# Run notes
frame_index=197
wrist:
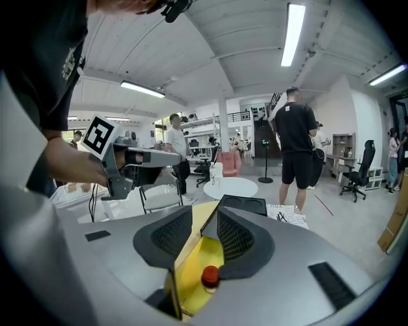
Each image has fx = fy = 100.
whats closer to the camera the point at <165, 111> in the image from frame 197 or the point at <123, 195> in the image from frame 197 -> the point at <123, 195> in the image from frame 197
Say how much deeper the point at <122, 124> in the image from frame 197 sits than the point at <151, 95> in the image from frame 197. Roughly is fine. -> about 1.7 metres
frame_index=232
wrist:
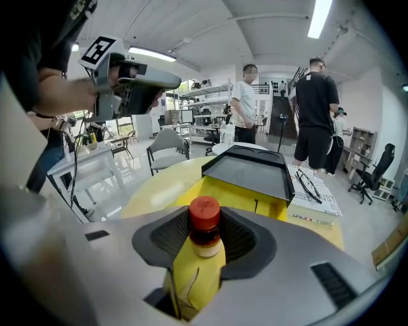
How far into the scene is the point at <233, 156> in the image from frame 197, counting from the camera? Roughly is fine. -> about 2.5 metres
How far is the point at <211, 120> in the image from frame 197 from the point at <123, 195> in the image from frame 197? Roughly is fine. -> about 3.1 metres
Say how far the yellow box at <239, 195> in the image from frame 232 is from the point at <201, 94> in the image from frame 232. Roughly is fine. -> about 4.0 metres
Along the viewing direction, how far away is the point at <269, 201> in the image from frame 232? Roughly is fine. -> about 0.2 metres
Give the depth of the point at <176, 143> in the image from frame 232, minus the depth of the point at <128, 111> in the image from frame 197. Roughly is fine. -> -1.7 metres
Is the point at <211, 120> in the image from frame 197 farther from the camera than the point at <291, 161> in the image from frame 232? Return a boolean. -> true
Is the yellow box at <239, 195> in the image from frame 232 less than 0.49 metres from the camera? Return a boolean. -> true
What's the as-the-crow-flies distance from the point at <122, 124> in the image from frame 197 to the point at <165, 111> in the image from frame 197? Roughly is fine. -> about 2.9 metres
